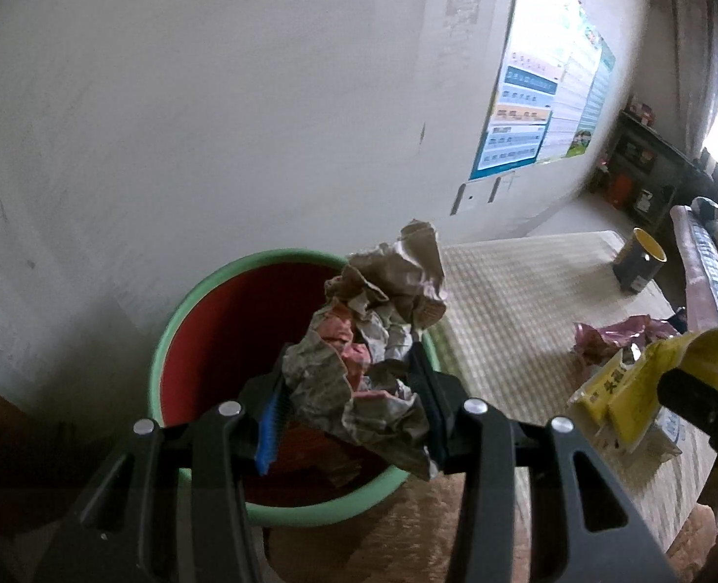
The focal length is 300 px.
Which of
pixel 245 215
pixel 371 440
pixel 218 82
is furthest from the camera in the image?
pixel 245 215

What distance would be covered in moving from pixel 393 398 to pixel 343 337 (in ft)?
0.09

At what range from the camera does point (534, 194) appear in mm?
989

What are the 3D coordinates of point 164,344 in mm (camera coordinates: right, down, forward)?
(-174, 50, 228)

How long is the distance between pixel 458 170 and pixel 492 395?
492 mm

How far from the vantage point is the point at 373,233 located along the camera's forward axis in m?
0.56

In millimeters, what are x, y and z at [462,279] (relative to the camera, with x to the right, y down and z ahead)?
(121, -13, 339)

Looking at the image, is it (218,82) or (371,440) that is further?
(218,82)

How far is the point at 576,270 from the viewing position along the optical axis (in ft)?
1.25

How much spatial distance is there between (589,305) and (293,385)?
0.42 m

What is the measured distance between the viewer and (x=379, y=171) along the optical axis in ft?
1.48

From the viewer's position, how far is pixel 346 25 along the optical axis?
0.24 metres

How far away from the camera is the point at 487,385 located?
25.1 centimetres

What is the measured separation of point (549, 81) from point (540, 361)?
2.475 ft

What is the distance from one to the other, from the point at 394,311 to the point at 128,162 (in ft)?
0.97

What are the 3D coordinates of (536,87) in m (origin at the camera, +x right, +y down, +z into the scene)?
(0.451, -0.502, 0.528)

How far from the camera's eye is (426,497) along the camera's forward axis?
158mm

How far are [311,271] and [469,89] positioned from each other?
435mm

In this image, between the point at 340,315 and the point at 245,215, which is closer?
the point at 340,315

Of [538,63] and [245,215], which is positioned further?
[538,63]

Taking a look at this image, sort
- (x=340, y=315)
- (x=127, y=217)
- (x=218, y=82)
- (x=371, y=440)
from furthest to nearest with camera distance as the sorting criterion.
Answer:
(x=127, y=217)
(x=218, y=82)
(x=340, y=315)
(x=371, y=440)

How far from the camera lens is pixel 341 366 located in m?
0.09

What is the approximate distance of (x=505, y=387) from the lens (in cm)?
25.4
